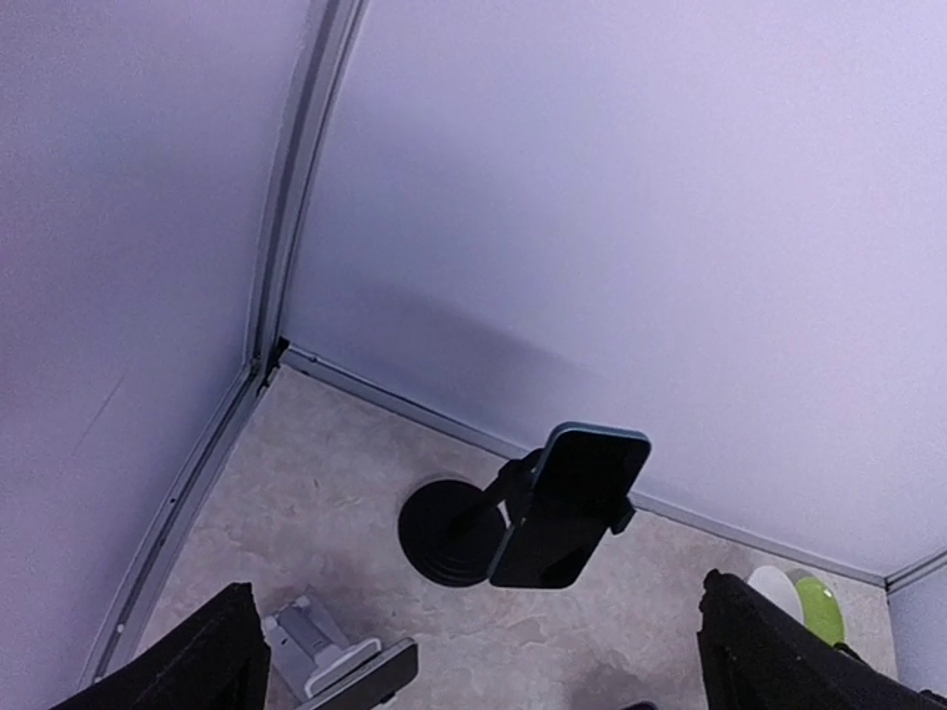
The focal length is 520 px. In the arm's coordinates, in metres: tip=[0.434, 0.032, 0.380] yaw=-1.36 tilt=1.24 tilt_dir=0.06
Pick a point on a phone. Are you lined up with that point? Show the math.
Phone: pixel (589, 465)
Spot straight below the gripper: (300, 707)
Error right in the image ≈ 0.133 m
Error up in the image ≈ 0.137 m
Image right, in the arm's axes = (cos(yaw), sin(yaw)) = (cos(-1.36), sin(-1.36)) = (0.209, -0.978)
Image up, in the arm's axes = (-sin(yaw), cos(yaw)) = (0.978, 0.209)
Move = error right × image right + error up × image up = 0.133 × (0.209, -0.978) + 0.137 × (0.978, 0.209) = (0.162, -0.101) m
Goal = tip + move = (0.434, 0.032) + (0.162, -0.101) = (0.596, -0.069) m
Distance to move = √(0.162² + (-0.101)²) = 0.191 m
Lined up (within 0.02 m)? 0.191 ≥ 0.02, so no
